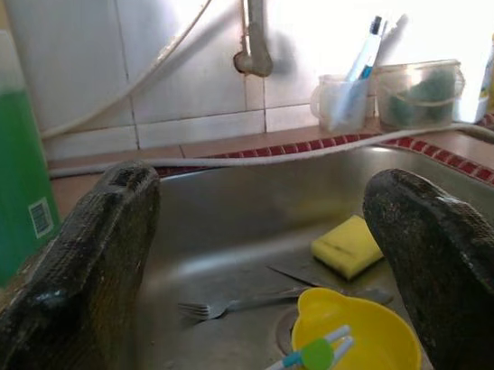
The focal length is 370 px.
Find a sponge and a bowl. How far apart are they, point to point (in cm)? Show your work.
Sponge: at (348, 248), depth ≈ 49.2 cm
Bowl: at (386, 345), depth ≈ 32.7 cm
Offset across the image ≈ 4.7 cm
Depth offset = 49.2 - 32.7 = 16.5 cm
Distance = √(offset across the image² + depth offset²) = √(4.7² + 16.5²) = 17.2 cm
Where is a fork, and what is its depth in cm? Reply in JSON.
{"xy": [201, 311], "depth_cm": 43.1}
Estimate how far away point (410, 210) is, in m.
0.08
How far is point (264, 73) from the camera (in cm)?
45.7
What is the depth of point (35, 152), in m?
0.25
